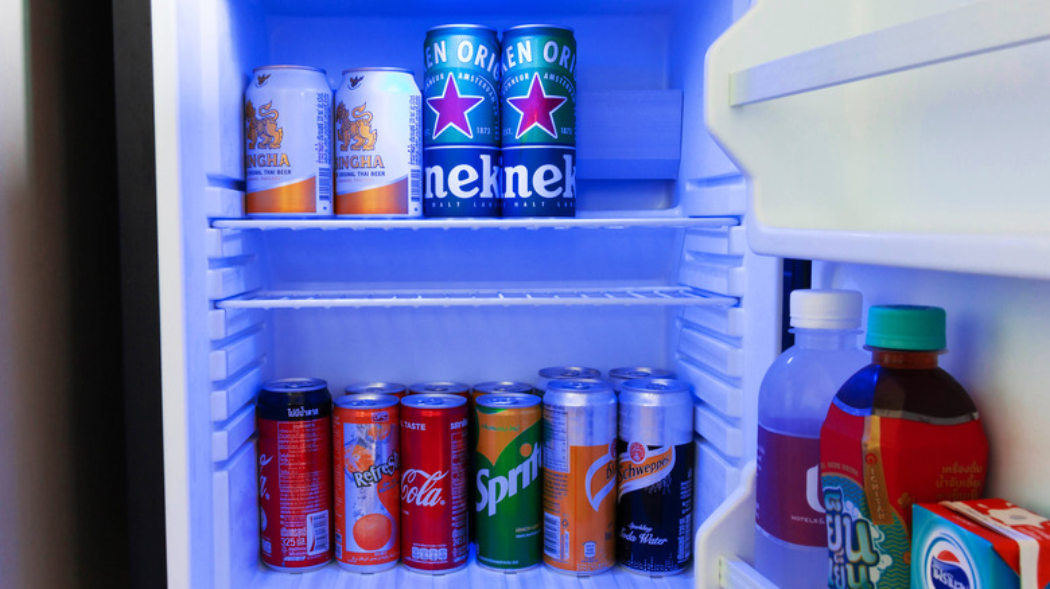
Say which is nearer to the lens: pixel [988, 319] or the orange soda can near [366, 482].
Pixel [988, 319].
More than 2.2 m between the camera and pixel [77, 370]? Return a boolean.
False
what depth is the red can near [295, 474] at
0.933 m.
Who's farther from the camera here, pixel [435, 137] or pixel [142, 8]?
Pixel [435, 137].
